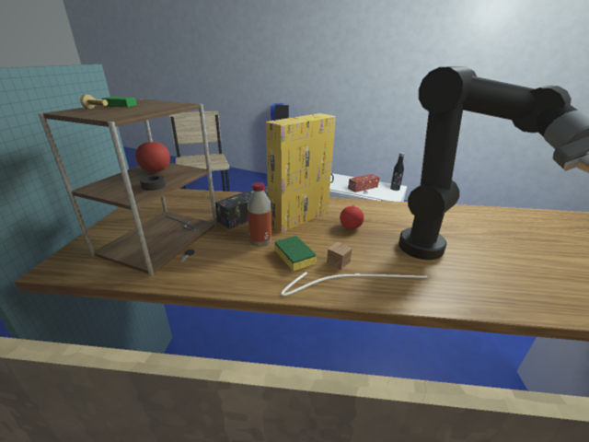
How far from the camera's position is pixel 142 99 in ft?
2.592

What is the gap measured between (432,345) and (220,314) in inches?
45.50

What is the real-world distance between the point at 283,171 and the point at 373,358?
1.151 meters

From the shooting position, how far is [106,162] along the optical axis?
102.3 cm

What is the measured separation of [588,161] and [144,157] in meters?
0.916

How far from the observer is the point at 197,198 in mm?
1077

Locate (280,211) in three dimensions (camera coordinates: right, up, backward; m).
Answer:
(-0.040, 0.027, -0.848)

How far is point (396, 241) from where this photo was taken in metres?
0.847

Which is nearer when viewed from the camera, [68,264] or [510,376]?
[68,264]

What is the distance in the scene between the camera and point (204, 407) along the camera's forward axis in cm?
27.5

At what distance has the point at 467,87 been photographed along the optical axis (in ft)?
1.974

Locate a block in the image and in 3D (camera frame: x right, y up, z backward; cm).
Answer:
(120, 101), at (-38.9, 26.6, -67.5)

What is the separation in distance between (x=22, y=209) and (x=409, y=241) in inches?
38.28

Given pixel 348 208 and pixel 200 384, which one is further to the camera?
pixel 348 208

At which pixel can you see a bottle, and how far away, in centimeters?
(259, 216), 76.9 centimeters

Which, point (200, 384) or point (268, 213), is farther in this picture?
point (268, 213)

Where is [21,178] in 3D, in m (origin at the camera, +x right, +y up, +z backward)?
(-0.665, 0.104, -0.738)

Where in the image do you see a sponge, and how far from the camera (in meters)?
(294,252), 0.742 meters

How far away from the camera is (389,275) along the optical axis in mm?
707

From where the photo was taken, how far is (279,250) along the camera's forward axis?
770mm
